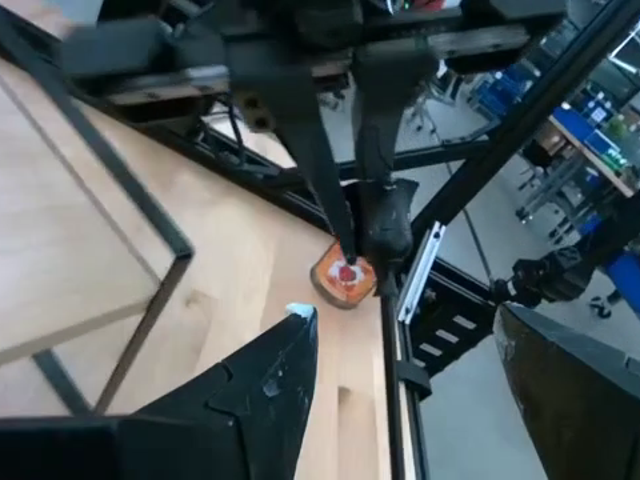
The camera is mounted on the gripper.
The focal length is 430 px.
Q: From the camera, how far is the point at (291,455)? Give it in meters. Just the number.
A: 0.08
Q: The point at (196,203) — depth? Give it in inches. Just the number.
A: 21
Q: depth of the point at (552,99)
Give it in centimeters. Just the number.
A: 50
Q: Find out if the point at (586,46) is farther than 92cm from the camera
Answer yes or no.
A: No.
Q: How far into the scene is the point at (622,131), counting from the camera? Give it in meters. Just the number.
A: 3.72
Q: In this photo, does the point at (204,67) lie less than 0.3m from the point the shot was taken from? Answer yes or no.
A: Yes.
